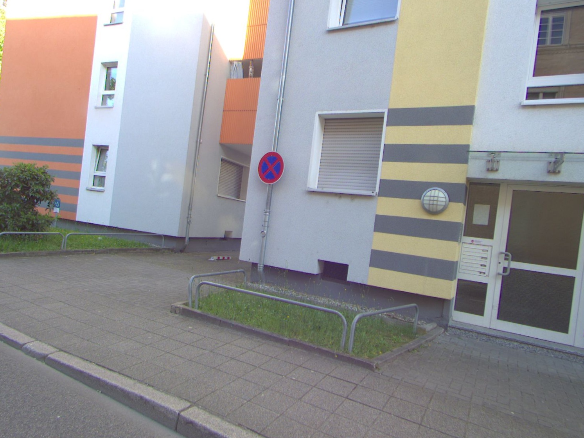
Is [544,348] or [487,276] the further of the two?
[487,276]

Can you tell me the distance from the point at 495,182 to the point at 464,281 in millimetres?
1527

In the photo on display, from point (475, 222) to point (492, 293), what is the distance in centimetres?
107

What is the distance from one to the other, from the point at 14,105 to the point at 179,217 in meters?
9.44

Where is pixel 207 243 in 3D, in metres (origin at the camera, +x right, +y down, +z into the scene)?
(-2.99, 0.83, 13.49)

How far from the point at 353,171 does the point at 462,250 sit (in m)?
2.17

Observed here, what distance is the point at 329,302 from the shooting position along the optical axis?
21.7 ft

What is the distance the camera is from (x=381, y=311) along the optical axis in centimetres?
635

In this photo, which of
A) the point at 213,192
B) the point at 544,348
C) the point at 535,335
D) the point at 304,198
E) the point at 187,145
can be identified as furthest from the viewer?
the point at 213,192

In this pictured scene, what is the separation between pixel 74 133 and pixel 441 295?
43.9 ft

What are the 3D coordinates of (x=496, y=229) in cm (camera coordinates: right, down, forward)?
(308, 16, 597)

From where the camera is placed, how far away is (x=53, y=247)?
896 cm

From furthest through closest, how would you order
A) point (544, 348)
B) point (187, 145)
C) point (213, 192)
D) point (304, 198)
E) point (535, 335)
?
point (213, 192)
point (187, 145)
point (304, 198)
point (535, 335)
point (544, 348)

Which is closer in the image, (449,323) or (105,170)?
(449,323)

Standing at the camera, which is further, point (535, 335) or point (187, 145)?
point (187, 145)

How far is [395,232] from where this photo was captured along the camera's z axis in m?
6.21

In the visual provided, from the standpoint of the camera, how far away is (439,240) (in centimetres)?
591

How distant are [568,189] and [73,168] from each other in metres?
14.2

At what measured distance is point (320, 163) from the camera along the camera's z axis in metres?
7.21

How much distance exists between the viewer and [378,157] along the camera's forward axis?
264 inches

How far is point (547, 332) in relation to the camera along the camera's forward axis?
221 inches

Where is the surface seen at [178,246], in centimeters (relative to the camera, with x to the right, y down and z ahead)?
(-357, 84, 1199)

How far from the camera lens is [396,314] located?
6.00 m
